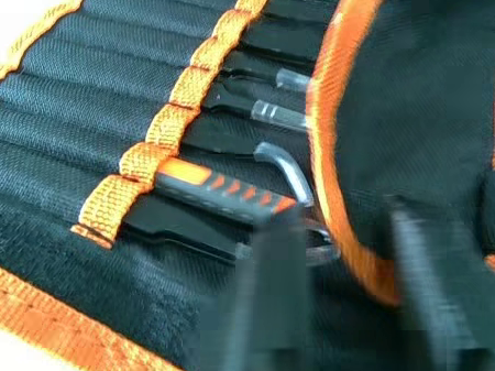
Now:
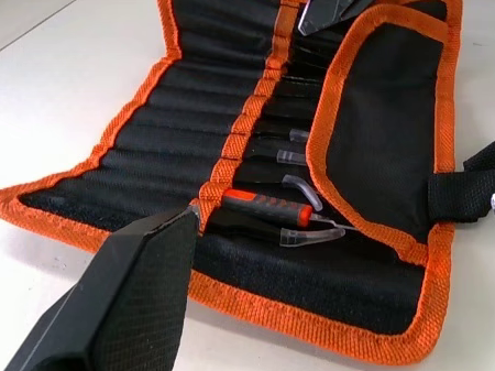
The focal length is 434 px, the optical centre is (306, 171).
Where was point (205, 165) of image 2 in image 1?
[142, 113]
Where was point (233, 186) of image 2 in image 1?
[178, 153]
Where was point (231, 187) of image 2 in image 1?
[174, 155]
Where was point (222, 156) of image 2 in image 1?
[170, 102]
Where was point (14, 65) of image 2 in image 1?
out of view
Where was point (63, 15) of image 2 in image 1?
out of view
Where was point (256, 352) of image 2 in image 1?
out of view
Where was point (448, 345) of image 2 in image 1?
out of view
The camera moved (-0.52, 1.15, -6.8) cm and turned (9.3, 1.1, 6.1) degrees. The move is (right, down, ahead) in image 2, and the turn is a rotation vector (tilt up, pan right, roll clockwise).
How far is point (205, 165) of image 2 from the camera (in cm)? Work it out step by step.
Same point in image 1: (142, 113)
Lens distortion: small
Corrected for the turn = (142, 113) rotated by (-9.3, -1.1, -6.1) degrees = (132, 202)
Disparity in x = 132 - 205 = -73 px
Pixels from centre = 132 - 306 = -174 px
Depth = (focal length * move right - pixels from centre * move ahead) / disparity = (434 * (-0.52) - (-174) * (-6.8)) / (-73) = (-225.68 - 1183.2) / (-73) = -1408.88 / (-73) = 19.3 cm
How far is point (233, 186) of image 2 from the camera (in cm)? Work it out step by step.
Same point in image 1: (178, 153)
Lens distortion: small
Corrected for the turn = (178, 153) rotated by (-9.3, -1.1, -6.1) degrees = (170, 238)
Disparity in x = 170 - 233 = -63 px
Pixels from centre = 170 - 306 = -136 px
Depth = (focal length * move right - pixels from centre * move ahead) / disparity = (434 * (-0.52) - (-136) * (-6.8)) / (-63) = (-225.68 - 924.8) / (-63) = -1150.48 / (-63) = 18.3 cm
